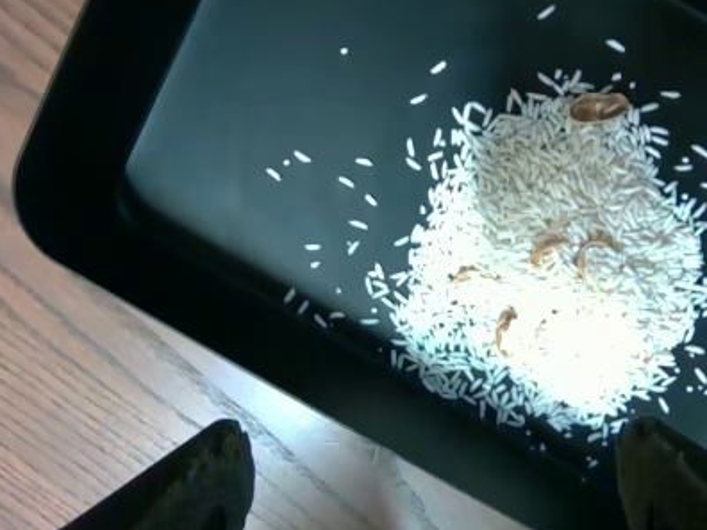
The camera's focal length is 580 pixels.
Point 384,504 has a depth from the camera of 24 centimetres.
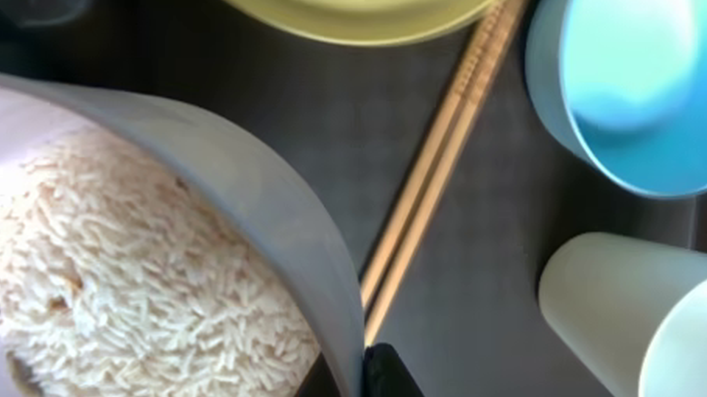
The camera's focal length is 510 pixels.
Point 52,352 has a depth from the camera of 12 centimetres.
